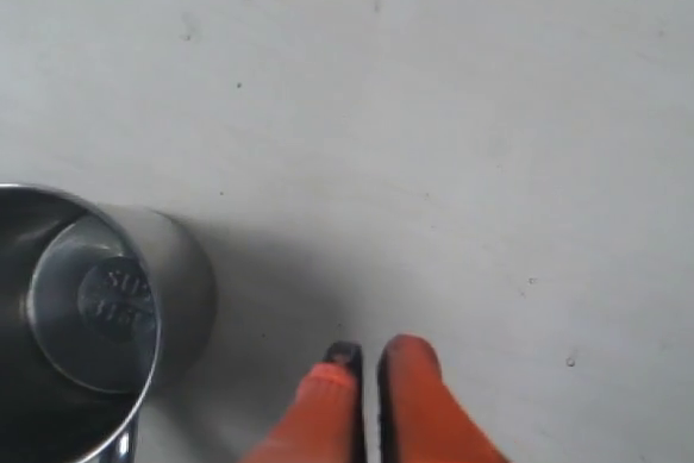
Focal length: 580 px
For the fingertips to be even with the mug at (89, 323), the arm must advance 11.1 centimeters.
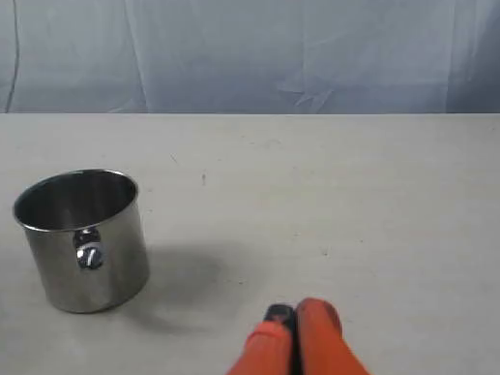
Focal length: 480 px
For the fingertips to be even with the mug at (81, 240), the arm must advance 19.0 centimeters.
